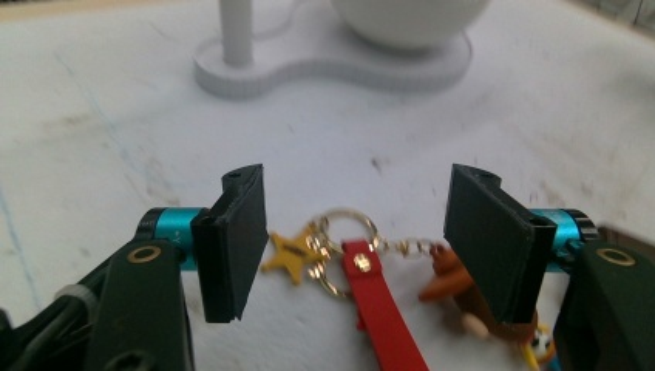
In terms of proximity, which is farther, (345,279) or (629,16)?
(629,16)

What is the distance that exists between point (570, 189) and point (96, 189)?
282 millimetres

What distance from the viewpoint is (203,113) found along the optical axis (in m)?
0.211

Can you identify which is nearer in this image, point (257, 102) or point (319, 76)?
point (257, 102)

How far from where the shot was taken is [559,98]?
11.93 inches

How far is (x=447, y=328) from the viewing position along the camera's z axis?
0.147m

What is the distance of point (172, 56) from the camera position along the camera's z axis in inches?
9.66

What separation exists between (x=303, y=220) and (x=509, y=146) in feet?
0.546

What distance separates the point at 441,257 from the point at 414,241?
1.9 cm

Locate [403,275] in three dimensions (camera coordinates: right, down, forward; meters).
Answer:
(0.036, 0.043, 0.161)

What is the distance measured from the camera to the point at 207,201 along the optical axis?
0.169 m

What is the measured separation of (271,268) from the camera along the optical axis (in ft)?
0.496

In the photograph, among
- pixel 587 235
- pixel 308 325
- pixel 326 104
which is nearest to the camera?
pixel 587 235

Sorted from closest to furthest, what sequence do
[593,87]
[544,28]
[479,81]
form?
[479,81] → [593,87] → [544,28]

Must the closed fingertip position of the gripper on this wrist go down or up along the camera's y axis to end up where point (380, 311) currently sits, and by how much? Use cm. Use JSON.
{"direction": "down", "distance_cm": 4.5}

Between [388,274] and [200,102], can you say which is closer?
[388,274]

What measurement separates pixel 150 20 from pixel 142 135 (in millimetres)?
140

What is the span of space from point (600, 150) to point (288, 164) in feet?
0.799

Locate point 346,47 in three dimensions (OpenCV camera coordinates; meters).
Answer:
(0.015, -0.112, 0.271)

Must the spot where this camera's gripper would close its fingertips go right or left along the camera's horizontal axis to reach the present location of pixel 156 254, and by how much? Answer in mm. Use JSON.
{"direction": "left", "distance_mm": 45}

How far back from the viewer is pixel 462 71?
28.7cm

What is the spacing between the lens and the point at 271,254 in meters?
0.156

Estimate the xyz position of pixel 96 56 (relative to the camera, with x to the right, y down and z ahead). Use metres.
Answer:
(-0.161, -0.090, 0.231)

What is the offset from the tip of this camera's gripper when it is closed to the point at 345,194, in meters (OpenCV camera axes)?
(0.000, -0.003, 0.074)

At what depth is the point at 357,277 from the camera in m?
0.149

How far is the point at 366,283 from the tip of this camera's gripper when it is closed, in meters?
0.050

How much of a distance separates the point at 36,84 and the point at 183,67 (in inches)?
3.38
